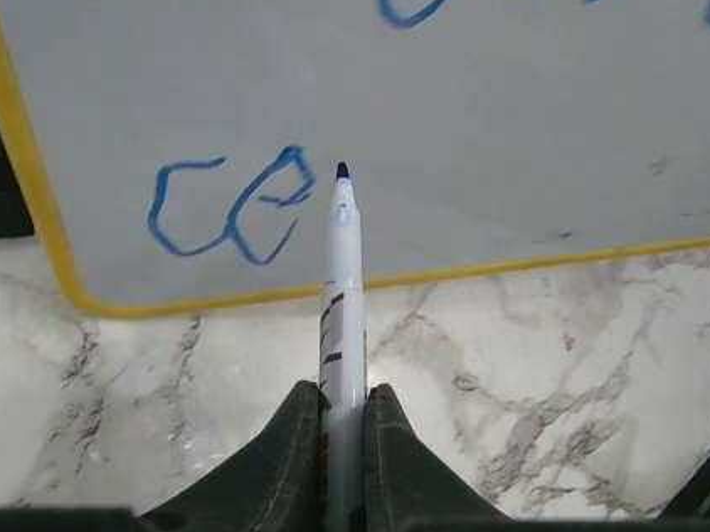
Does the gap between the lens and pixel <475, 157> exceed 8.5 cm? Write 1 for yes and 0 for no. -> 1
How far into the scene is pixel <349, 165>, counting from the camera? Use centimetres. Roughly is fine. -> 17
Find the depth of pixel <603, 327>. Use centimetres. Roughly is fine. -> 33
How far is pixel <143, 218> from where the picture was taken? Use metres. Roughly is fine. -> 0.17
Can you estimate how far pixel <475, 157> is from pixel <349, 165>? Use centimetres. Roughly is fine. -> 4
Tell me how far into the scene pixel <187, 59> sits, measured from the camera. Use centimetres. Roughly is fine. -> 13
